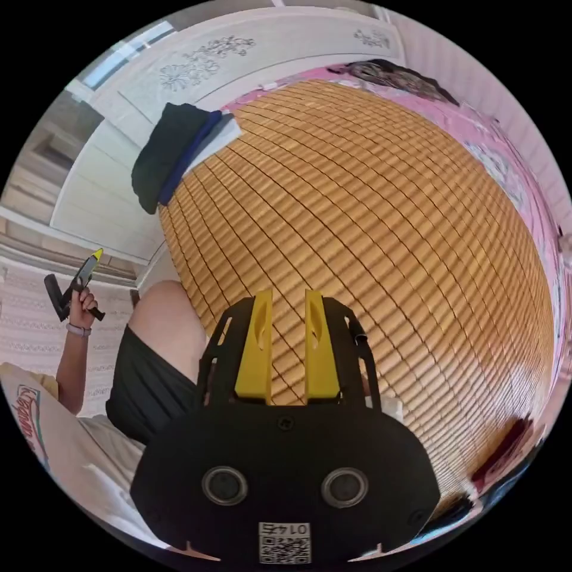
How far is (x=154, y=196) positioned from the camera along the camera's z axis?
0.417 metres
